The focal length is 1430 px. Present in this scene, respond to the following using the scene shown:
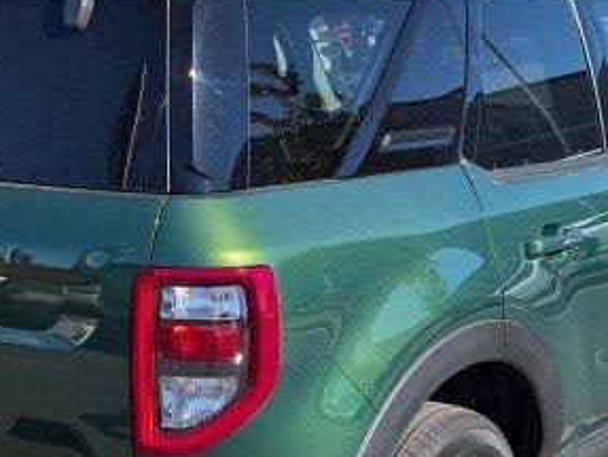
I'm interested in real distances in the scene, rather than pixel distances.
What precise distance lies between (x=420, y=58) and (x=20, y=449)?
132 centimetres

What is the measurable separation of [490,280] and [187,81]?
0.97 m

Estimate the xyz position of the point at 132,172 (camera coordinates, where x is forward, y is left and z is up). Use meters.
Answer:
(2.89, 0.35, 0.11)

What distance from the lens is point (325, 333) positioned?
293cm

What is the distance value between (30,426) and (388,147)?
1032 millimetres

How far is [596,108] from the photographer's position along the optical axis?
4258mm

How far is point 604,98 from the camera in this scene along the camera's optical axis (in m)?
4.32

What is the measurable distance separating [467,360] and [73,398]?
0.96 meters

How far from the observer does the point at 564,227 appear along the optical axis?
381cm

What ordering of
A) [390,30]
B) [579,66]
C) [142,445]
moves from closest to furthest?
1. [142,445]
2. [390,30]
3. [579,66]

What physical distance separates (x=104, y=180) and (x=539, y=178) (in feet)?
4.44

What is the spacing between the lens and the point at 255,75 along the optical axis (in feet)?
9.86

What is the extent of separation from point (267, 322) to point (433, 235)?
0.61 metres

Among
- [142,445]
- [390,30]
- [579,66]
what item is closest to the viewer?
[142,445]

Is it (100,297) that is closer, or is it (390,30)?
(100,297)

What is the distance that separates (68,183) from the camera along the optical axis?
9.73ft

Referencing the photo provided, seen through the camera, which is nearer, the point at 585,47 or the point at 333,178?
the point at 333,178

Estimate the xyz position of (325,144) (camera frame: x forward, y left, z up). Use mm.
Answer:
(3136, -45, 182)

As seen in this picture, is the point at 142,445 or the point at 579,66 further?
the point at 579,66

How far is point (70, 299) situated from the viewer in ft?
9.36

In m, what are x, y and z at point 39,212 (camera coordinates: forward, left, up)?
(2.92, 0.54, 0.03)

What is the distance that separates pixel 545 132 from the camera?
3.95 m

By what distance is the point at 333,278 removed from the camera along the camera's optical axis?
2.96 metres
